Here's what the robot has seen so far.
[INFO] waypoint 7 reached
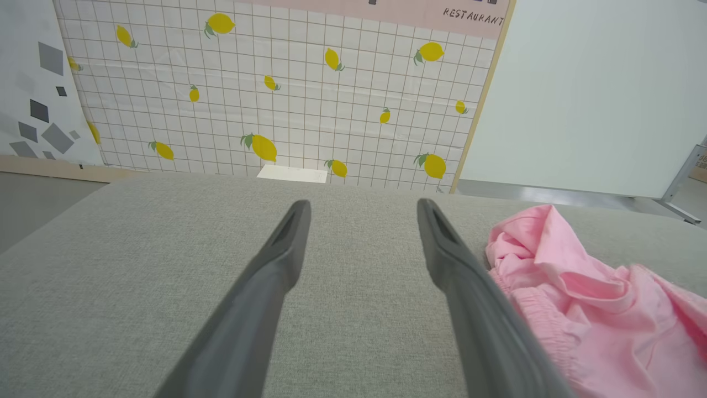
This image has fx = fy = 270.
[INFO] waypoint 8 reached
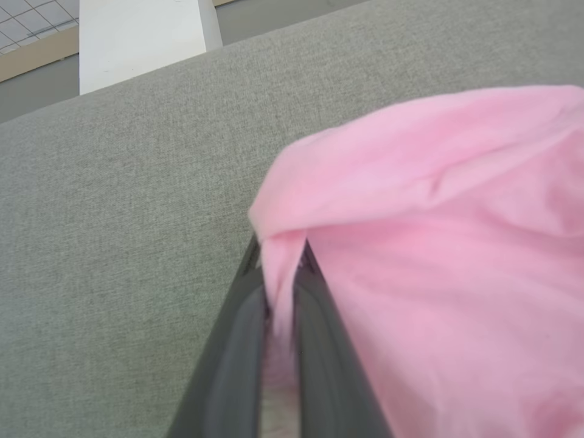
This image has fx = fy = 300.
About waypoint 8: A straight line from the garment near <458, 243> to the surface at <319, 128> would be 0.080 metres long.
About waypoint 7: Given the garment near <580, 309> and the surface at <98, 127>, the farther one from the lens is the surface at <98, 127>.
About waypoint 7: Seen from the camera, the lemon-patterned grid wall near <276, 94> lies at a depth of 0.809 metres.
